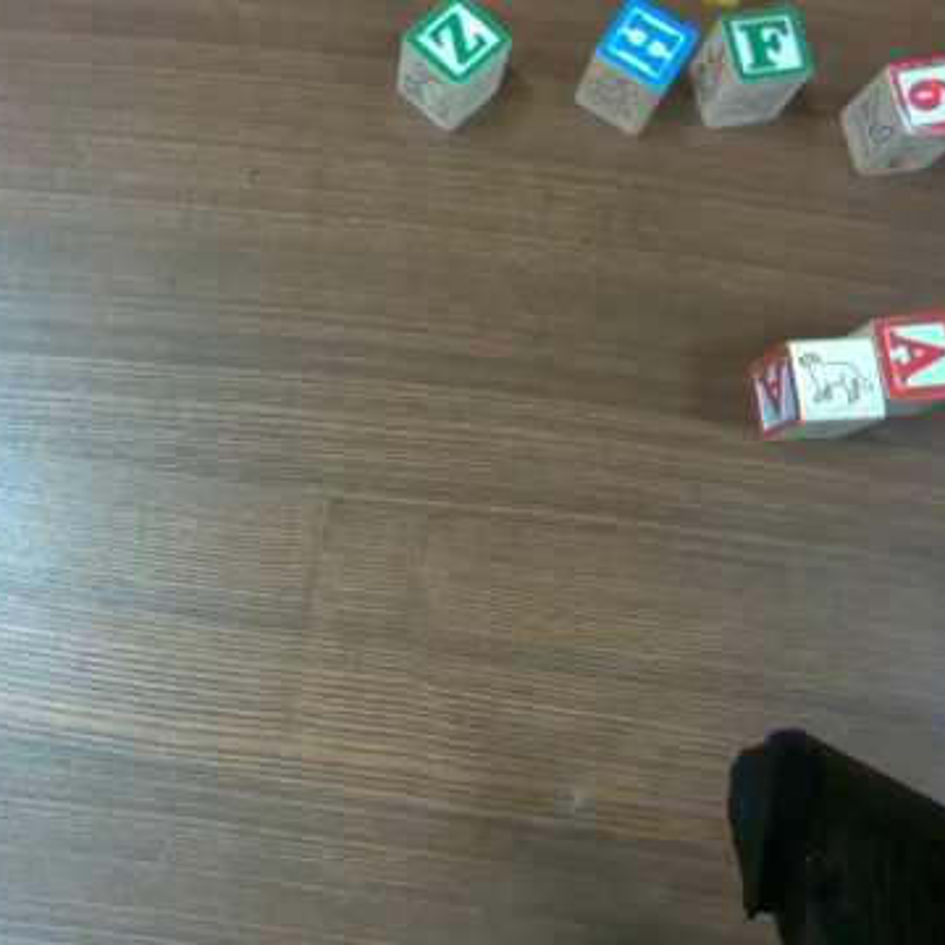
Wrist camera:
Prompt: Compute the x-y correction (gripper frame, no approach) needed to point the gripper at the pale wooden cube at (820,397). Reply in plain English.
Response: To line the gripper up with the pale wooden cube at (820,397) in its own frame, it should move 16 centimeters right and 3 centimeters down.

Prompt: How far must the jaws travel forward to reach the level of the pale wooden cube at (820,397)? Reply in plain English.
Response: The forward distance from the fingertips along the tool axis to the pale wooden cube at (820,397) is 20 centimeters.

